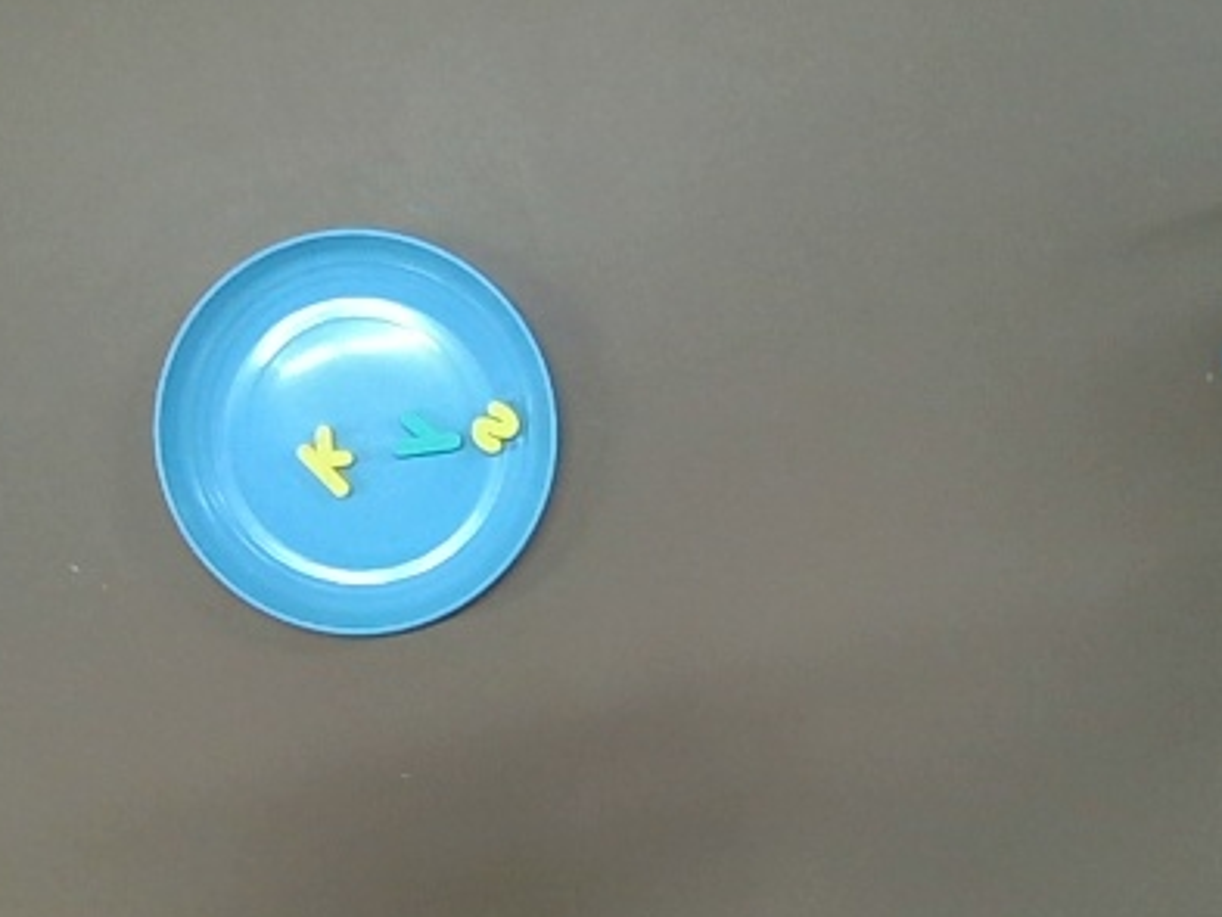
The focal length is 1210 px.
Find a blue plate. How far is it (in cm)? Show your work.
Location: (359, 442)
Edge pixels: (357, 231), (357, 632)
Size in pixels = 632 - 231 = 401 px
Physical size ≈ 19.7 cm
Depth = focal length × physical size / size in pixels = 1210 × 19.7 / 401 = 59.4 cm
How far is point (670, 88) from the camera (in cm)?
59.1
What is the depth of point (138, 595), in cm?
62.6
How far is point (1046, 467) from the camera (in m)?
0.609
